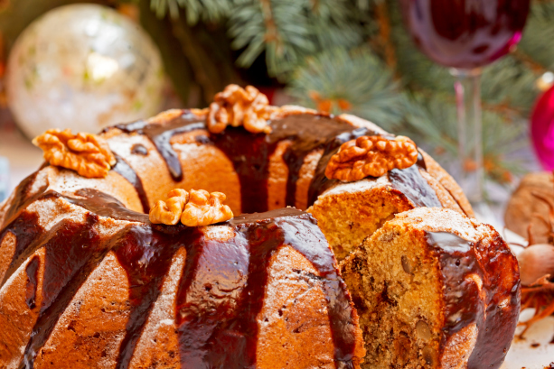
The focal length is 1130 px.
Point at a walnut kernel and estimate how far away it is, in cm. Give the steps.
Pixel: (370, 157)
Opposite edges: (325, 168), (416, 148)
Apparent span = √((416 - 325)² + (168 - 148)²) = 93 px
Physical span ≈ 3.3 cm
Depth = focal length × physical span / apparent span = 1130 × 3.3 / 93 = 40.1 cm
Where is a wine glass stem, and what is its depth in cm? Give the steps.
Pixel: (469, 133)
Opposite edges: (465, 70), (474, 202)
Apparent span = √((474 - 465)² + (202 - 70)²) = 132 px
Physical span ≈ 6.6 cm
Depth = focal length × physical span / apparent span = 1130 × 6.6 / 132 = 56.5 cm
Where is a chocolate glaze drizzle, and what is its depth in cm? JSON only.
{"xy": [59, 289], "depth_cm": 37.1}
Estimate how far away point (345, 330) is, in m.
0.366
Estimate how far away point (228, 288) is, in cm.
36.0
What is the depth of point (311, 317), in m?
0.363
